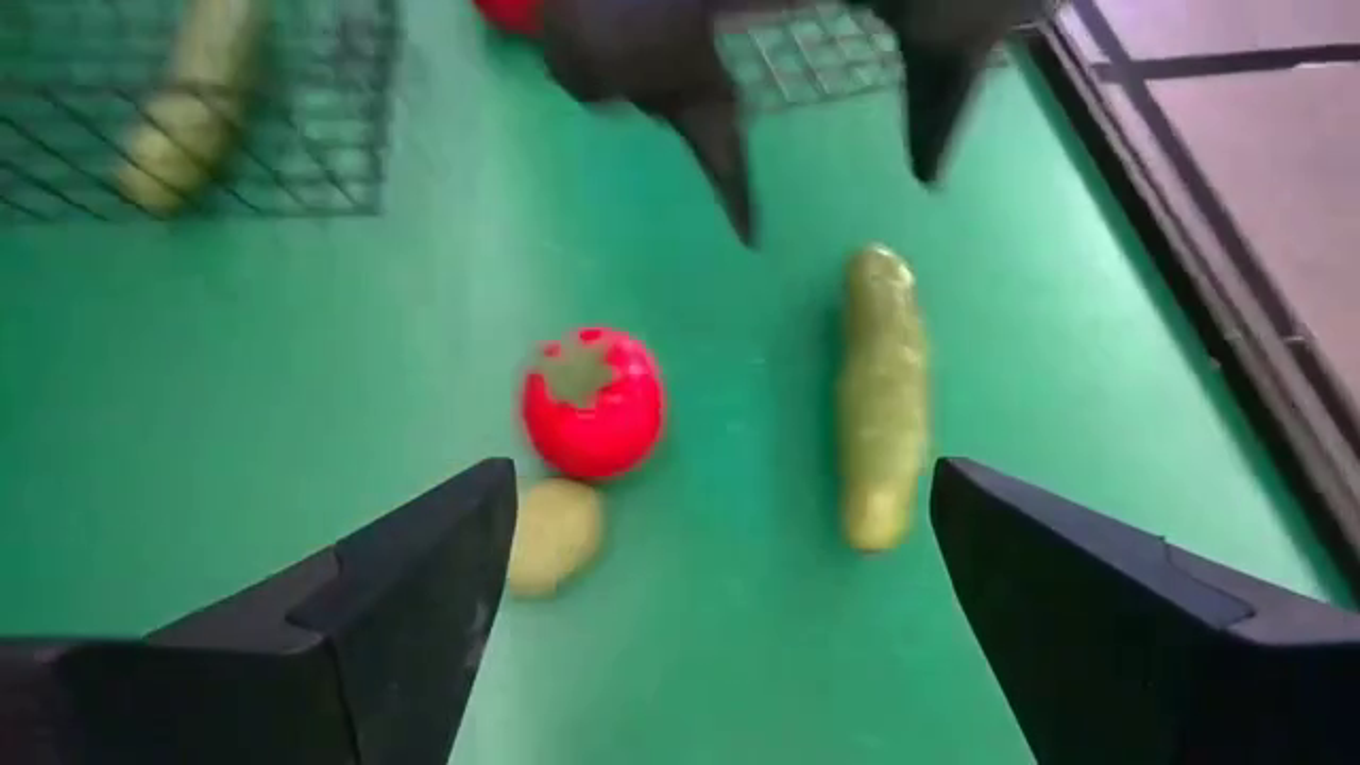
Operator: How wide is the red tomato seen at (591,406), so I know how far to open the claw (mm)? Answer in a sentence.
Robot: The breadth of the red tomato seen at (591,406) is about 63mm.
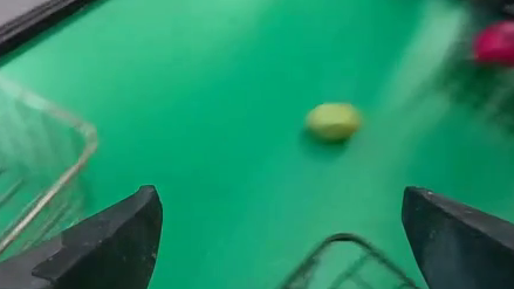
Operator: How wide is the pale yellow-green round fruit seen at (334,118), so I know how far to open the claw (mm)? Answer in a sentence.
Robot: The breadth of the pale yellow-green round fruit seen at (334,118) is about 43mm.
